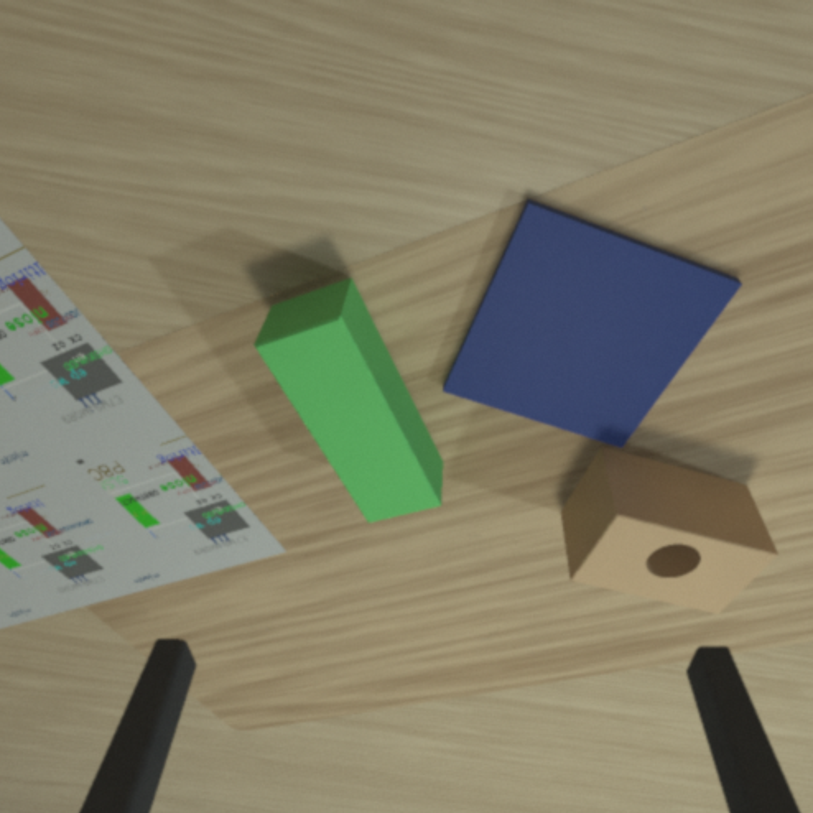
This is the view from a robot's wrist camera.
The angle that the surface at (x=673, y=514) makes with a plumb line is 0 deg.
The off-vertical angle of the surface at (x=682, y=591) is 90 deg.
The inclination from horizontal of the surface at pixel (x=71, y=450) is 0 deg.
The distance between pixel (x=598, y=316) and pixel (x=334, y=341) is 3.5 inches.
